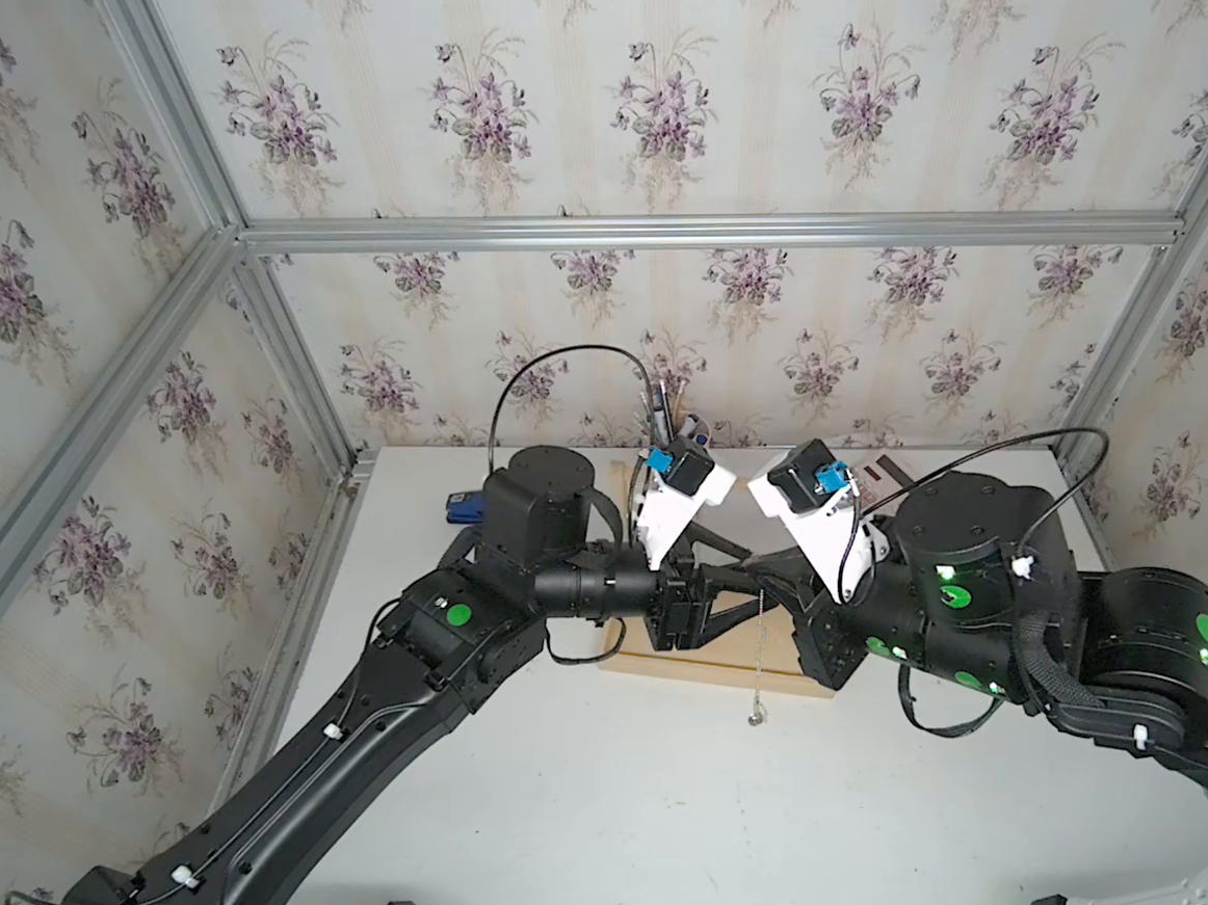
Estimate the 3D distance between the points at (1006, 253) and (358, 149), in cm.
83.3
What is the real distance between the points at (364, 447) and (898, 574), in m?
1.053
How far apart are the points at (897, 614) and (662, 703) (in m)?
0.585
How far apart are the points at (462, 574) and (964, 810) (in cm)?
65.0
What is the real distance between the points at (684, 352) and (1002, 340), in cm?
47.4
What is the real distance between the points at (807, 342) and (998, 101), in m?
0.380
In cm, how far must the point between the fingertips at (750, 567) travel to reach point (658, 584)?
6.7
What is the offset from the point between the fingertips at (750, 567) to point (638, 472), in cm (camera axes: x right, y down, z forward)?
-7.9, -6.7, -2.0
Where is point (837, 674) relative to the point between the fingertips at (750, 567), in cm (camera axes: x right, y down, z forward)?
4.7, 6.1, -7.7
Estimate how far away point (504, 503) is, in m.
0.475
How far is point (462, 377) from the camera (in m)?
1.160
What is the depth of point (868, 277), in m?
1.057
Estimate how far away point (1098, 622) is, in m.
0.376
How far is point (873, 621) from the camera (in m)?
0.438
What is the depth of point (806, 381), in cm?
118.7
